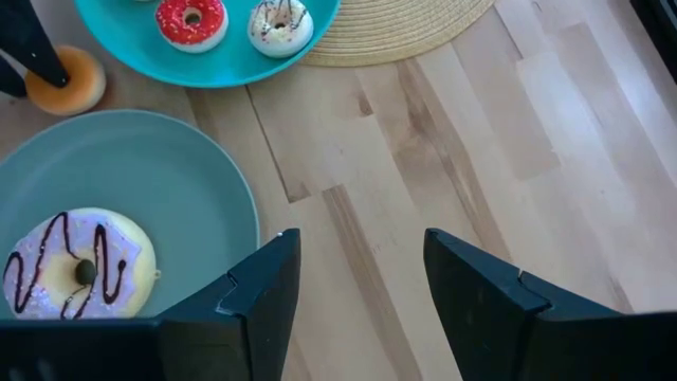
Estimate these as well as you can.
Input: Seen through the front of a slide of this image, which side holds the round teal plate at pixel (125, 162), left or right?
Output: left
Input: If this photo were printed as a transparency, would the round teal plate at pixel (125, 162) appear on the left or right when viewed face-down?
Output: right
